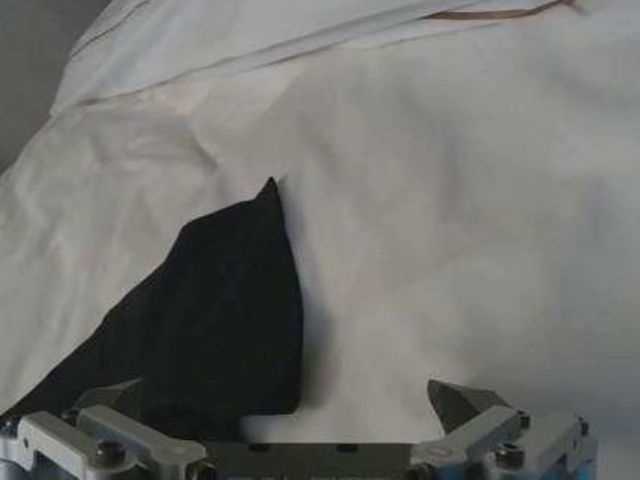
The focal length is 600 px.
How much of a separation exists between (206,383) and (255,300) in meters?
0.055

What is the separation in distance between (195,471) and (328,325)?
0.193 metres

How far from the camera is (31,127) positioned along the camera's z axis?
10.422ft

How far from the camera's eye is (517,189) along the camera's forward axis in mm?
279

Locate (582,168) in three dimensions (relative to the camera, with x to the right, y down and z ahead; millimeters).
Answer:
(108, -30, 260)

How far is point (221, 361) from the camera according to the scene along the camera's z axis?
33.8 centimetres

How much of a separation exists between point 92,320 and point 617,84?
0.436 metres

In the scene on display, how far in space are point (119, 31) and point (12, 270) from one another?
0.394 meters

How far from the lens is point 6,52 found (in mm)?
3075

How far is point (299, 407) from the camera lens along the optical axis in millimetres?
290

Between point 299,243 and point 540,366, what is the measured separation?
6.73 inches

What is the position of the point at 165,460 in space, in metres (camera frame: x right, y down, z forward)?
(-0.031, 0.045, 0.118)

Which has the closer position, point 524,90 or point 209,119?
point 524,90

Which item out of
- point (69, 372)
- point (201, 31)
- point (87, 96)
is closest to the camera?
point (69, 372)

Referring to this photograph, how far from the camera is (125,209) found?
24.06 inches

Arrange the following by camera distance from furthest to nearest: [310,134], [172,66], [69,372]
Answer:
[172,66] > [69,372] > [310,134]

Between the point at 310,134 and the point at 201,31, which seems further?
the point at 201,31

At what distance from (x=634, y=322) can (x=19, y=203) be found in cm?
100.9

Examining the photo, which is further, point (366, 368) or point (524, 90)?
point (524, 90)

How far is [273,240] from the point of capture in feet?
1.217

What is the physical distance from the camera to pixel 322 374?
0.293 m

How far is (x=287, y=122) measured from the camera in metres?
0.462

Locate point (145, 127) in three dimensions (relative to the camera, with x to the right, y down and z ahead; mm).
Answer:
(-232, -150, 778)
